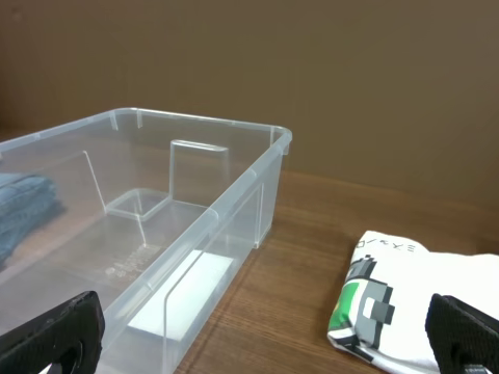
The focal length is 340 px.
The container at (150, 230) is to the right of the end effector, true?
no

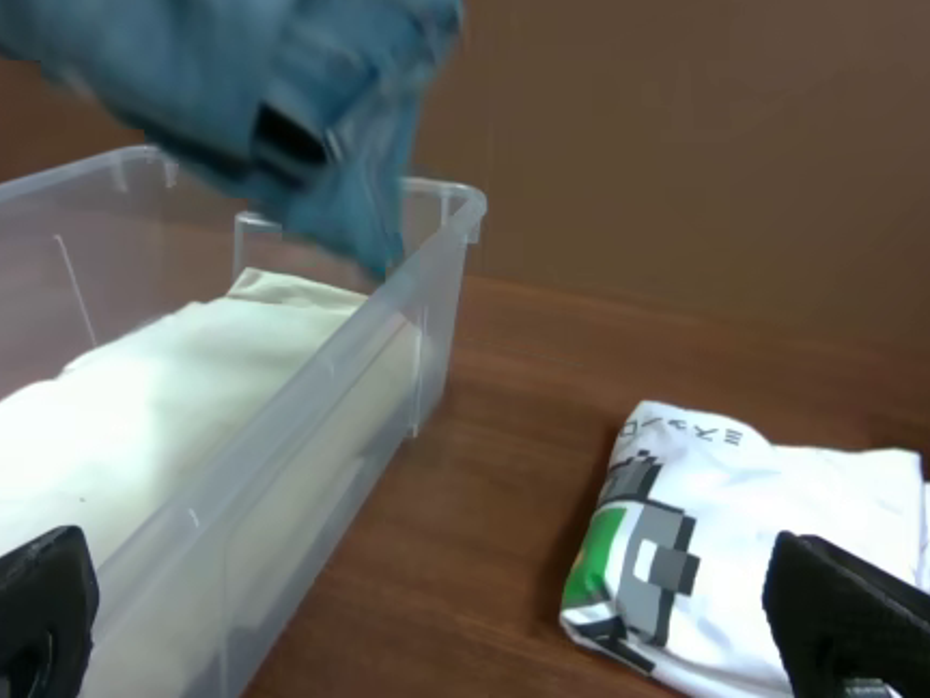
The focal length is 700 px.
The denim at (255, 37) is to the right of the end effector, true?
no

